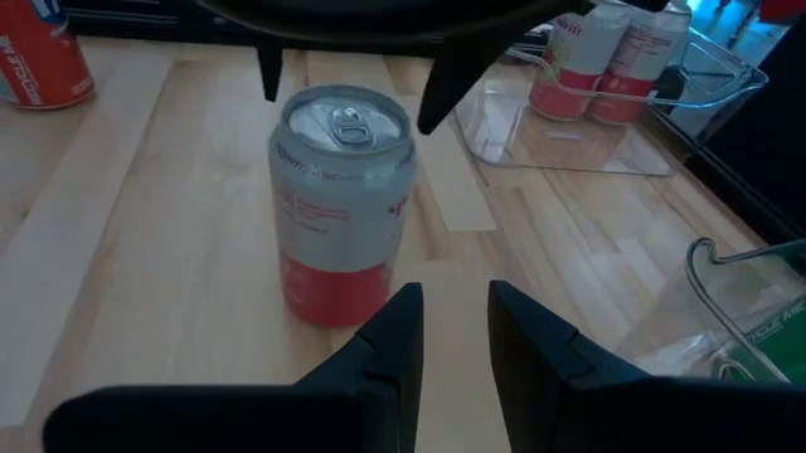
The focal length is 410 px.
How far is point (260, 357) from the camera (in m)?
0.221
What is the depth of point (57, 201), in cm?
27.5
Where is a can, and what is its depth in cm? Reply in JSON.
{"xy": [343, 164], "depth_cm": 16.2}
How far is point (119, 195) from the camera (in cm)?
28.7
